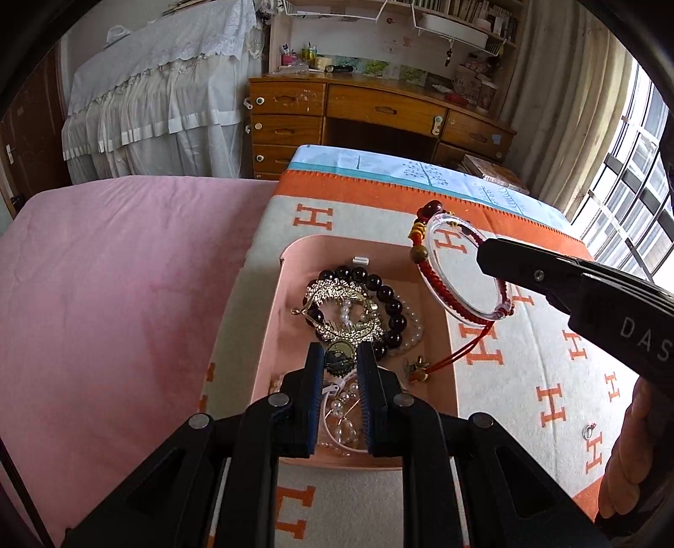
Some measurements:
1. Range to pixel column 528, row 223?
About 0.381 m
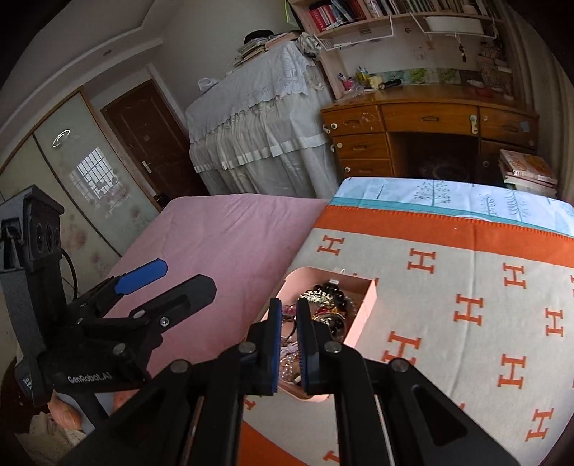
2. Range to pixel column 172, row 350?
About 0.558 m
